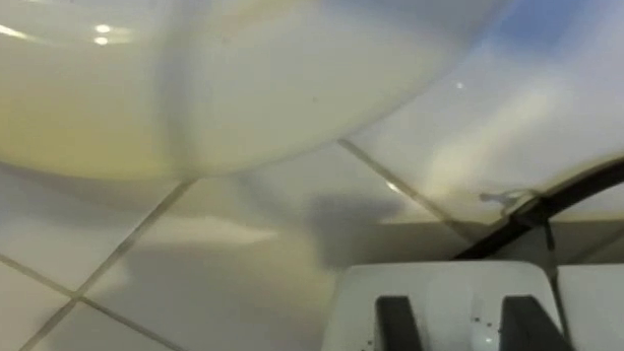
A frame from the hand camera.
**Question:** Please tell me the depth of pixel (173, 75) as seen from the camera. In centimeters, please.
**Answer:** 18.5 centimeters from the camera.

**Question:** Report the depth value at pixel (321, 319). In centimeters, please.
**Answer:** Somewhere near 26.5 centimeters.

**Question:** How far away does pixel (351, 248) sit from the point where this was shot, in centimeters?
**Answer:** 24.2 centimeters from the camera.

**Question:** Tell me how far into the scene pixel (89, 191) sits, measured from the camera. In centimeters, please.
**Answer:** Approximately 23.2 centimeters.

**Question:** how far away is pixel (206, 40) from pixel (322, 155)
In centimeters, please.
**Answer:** Roughly 5.3 centimeters.

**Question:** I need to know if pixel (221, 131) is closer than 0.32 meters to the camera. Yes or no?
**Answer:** yes

